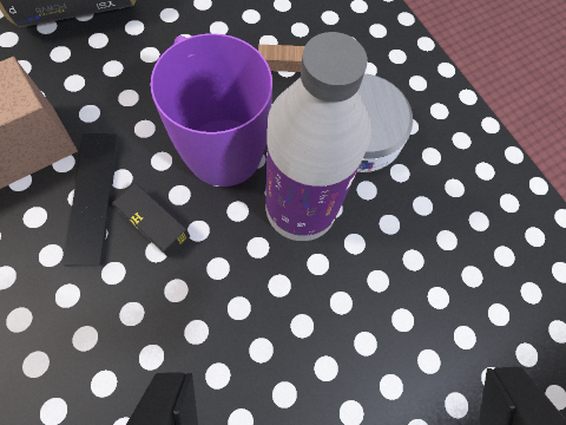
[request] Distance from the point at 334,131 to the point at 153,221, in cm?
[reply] About 18.1 centimetres
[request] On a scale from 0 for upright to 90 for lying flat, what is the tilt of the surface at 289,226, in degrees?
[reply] About 0°
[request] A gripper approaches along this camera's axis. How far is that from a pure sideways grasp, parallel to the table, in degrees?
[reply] About 69°
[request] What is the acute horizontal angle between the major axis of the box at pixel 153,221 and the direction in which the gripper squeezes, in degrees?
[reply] About 42°
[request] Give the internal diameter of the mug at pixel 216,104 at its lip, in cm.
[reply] About 7.8 centimetres
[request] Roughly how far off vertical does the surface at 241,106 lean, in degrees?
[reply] About 7°
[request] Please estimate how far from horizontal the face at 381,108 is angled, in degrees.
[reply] About 0°
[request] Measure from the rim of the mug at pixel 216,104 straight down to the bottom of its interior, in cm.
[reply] About 9.7 centimetres
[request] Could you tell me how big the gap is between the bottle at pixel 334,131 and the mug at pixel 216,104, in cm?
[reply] About 1.3 centimetres
